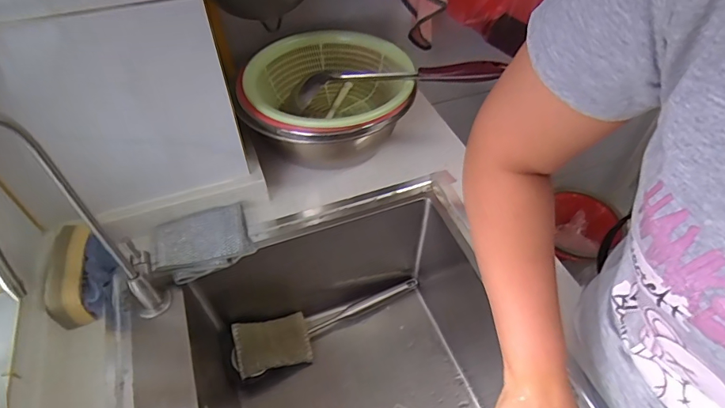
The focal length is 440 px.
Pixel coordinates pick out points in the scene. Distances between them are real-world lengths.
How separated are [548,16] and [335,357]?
582 millimetres

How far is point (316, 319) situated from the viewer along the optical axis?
72.6 cm

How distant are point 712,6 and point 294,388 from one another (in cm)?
65.7

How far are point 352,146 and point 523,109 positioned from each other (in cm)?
31.5

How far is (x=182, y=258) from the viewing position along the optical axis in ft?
1.856

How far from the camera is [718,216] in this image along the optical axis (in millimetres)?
209

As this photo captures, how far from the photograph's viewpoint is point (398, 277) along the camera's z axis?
0.778m

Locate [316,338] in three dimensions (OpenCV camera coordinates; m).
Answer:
(-0.075, 0.221, 0.730)

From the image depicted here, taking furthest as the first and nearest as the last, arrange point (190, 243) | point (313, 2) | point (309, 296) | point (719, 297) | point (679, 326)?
point (309, 296)
point (313, 2)
point (190, 243)
point (679, 326)
point (719, 297)

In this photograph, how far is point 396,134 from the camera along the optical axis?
0.702 m

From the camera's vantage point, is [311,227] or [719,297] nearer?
[719,297]

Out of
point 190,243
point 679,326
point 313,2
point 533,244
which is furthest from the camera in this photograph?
point 313,2

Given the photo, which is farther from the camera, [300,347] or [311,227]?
[300,347]

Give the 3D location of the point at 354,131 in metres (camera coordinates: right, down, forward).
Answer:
(-0.010, -0.094, 0.576)

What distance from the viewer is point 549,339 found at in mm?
401

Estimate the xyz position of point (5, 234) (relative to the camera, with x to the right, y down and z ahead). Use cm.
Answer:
(-42.1, 3.6, 52.2)

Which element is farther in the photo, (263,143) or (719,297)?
(263,143)

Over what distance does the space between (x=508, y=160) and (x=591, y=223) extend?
120.4 cm

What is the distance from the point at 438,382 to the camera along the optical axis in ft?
2.207

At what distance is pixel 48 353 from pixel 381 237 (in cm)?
43.6

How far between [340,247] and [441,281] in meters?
0.218

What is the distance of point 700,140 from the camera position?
0.697ft

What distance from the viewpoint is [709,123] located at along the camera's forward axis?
0.687 feet
